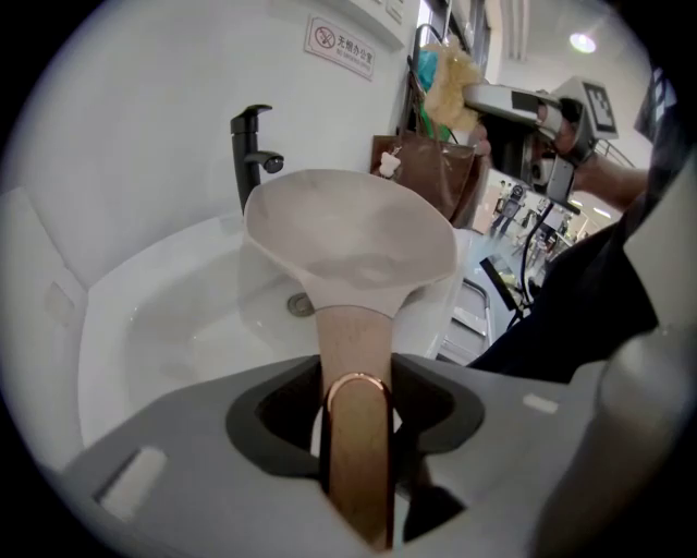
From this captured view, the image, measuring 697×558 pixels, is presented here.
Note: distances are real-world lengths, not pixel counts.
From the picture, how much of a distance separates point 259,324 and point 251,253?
124 millimetres

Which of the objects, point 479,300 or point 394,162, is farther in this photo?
point 479,300

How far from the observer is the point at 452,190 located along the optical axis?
0.434m

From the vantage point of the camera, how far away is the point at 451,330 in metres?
0.773

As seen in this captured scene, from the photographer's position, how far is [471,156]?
1.168 ft

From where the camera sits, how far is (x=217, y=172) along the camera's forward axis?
0.234m

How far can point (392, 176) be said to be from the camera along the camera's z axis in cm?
50.0

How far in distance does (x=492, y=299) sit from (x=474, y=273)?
0.943ft

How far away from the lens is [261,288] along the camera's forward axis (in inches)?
11.74

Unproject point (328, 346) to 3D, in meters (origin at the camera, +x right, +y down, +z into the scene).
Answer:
(-0.012, 0.040, 0.090)

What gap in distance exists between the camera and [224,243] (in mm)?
228

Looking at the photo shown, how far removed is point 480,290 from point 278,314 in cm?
132.2

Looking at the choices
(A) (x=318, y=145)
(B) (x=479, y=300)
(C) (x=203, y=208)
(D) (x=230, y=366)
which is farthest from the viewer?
(B) (x=479, y=300)

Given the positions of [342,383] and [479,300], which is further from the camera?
[479,300]

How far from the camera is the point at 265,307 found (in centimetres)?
28.2

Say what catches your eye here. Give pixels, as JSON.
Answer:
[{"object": "pale pan", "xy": [349, 234]}]

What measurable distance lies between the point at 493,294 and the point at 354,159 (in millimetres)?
1405

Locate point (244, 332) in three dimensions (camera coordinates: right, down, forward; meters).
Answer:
(-0.178, 0.095, 0.243)
